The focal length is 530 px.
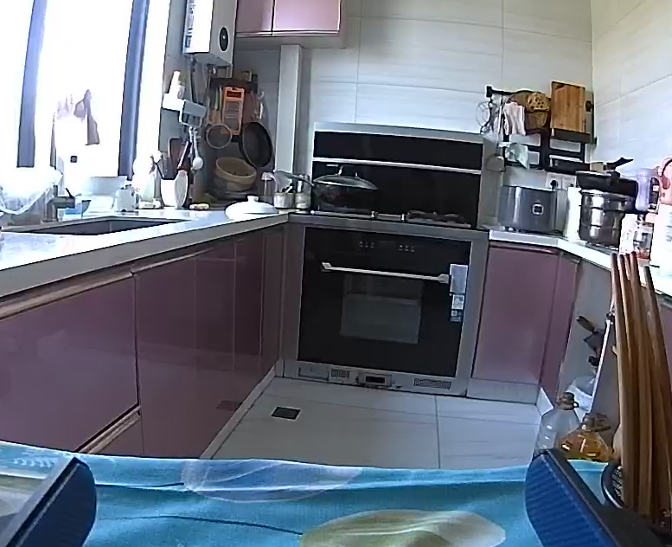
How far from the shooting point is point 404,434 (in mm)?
2086

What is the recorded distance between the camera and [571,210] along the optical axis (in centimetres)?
240.8

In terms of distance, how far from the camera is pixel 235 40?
2.72 m

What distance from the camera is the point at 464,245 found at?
2374mm

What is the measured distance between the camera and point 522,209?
2.48 metres

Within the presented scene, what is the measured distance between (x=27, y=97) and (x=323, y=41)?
5.677ft

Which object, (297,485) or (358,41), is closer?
(297,485)

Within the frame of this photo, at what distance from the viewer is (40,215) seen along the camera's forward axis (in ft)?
4.57

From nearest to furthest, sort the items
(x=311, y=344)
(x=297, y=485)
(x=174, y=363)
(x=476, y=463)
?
(x=297, y=485), (x=174, y=363), (x=476, y=463), (x=311, y=344)

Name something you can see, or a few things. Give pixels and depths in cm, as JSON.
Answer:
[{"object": "oven", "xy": [384, 303], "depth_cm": 248.4}]

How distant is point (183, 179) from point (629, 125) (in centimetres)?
212.3

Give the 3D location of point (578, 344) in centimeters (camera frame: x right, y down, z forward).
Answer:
(100.5, 28.2, 203.3)

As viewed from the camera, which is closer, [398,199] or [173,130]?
[173,130]

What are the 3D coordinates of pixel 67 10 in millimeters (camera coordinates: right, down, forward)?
(-1016, -1037, 1693)

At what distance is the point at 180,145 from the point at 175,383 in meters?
1.25

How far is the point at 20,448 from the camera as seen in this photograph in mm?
363

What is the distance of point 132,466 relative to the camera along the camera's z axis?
0.36 meters

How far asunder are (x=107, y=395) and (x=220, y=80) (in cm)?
219.3
